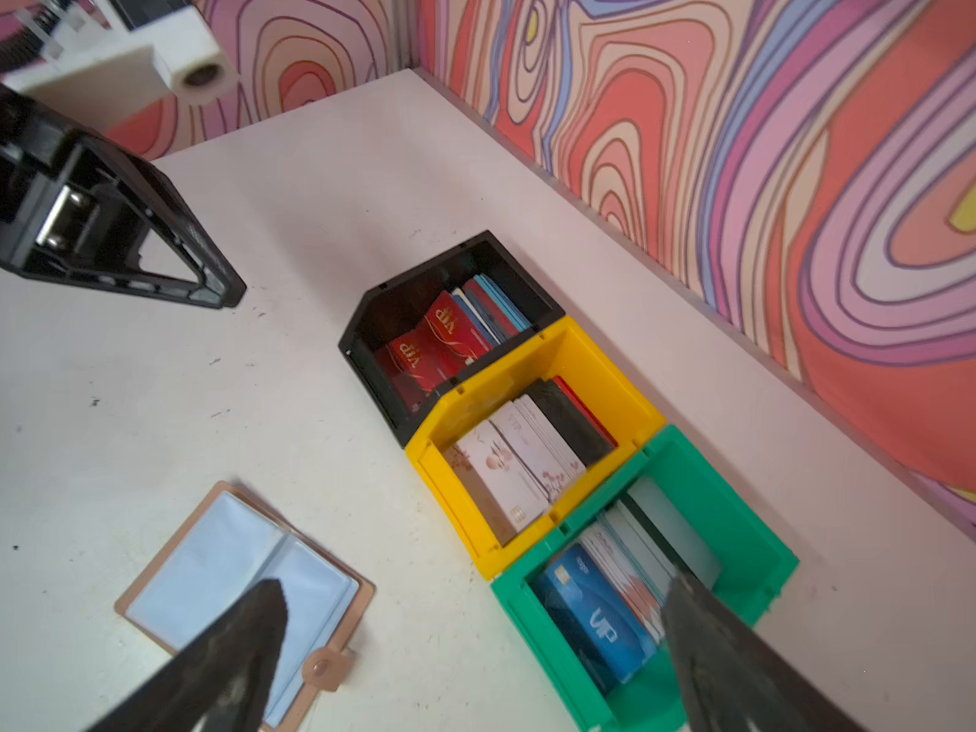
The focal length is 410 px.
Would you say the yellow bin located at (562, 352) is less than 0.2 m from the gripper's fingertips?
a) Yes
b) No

b

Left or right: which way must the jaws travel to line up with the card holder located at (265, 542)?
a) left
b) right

a

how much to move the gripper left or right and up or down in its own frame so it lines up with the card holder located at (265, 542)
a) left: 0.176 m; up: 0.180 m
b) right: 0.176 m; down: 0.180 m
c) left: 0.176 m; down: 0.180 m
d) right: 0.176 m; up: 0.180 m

c

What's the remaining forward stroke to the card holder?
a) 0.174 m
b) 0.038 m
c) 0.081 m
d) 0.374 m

a

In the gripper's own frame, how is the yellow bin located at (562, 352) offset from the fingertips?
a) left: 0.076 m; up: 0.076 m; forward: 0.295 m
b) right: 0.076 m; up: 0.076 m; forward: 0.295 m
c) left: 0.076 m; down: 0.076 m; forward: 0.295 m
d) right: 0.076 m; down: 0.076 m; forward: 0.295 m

d

